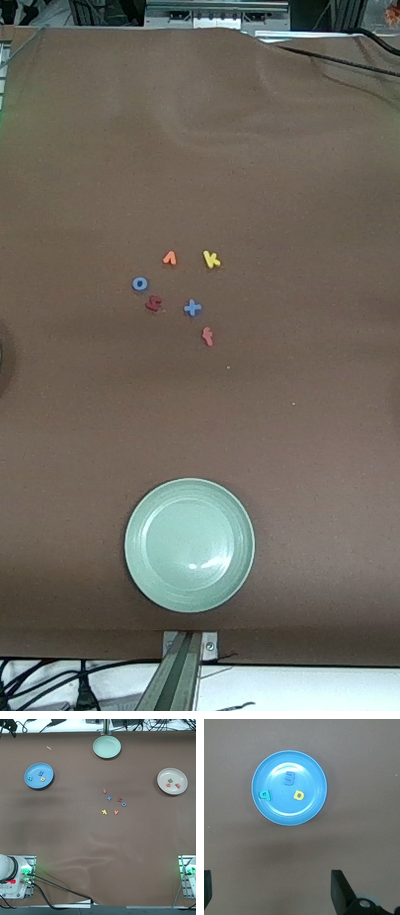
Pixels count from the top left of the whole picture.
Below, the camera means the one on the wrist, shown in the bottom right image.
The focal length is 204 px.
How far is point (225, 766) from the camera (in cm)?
55.6
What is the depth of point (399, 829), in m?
0.563
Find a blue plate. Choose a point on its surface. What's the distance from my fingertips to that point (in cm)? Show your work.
Where the fingertips would meet: pixel (272, 874), depth ≈ 16.4 cm
Blue plate: pixel (283, 811), depth ≈ 55.6 cm
Forward = object depth - fingertip depth = 55.6 - 16.4 = 39.2 cm
Right of the fingertips ≈ 0.6 cm
Down from the fingertips ≈ -2.5 cm
Distance = sqrt(forward^2 + right^2 + down^2) = sqrt(39.2^2 + 0.6^2 + (-2.5)^2) = 39.3 cm
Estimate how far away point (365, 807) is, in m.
0.559
